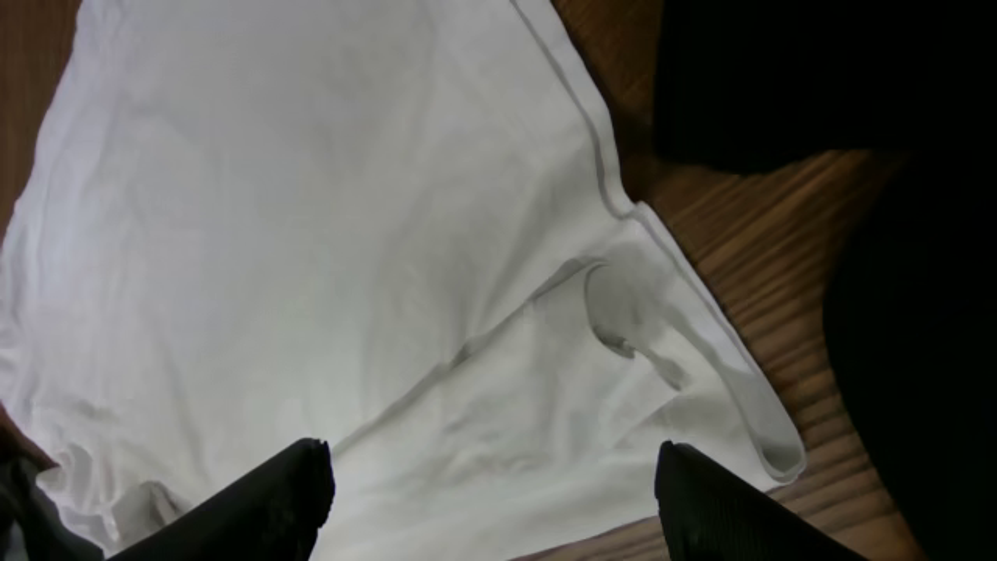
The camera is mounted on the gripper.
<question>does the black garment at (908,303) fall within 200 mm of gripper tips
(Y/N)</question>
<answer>Y.</answer>
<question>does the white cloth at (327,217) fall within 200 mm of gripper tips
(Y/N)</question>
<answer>Y.</answer>
